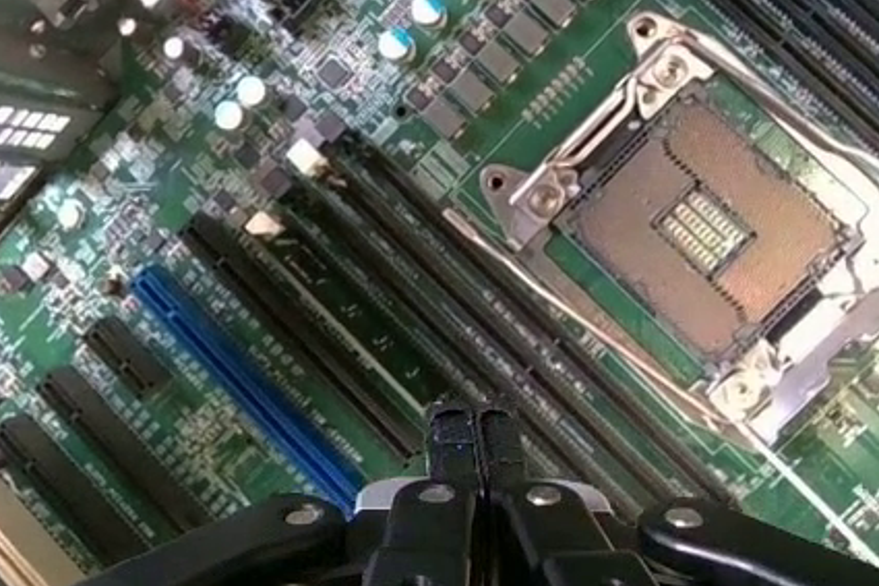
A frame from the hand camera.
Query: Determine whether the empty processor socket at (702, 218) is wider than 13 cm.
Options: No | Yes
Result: No
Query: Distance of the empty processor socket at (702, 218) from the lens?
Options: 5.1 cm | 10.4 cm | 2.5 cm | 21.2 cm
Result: 21.2 cm
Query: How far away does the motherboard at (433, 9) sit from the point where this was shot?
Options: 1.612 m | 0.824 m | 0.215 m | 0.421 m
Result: 0.215 m
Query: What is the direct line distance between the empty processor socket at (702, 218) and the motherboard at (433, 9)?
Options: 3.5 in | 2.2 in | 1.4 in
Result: 3.5 in
